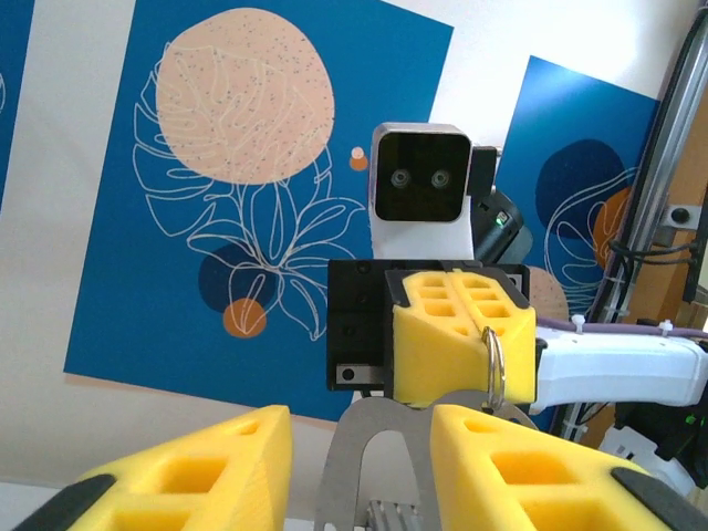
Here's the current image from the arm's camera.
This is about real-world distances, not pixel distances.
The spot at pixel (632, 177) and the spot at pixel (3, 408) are 100.3 cm apart.
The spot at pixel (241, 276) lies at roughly 62.6 cm from the camera.
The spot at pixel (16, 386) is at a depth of 60.4 cm.
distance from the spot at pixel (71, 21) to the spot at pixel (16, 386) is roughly 49.6 cm
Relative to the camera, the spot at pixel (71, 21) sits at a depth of 54.5 cm.
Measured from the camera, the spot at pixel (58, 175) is 57.0 cm away.
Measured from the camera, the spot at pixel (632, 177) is 69.2 cm away.
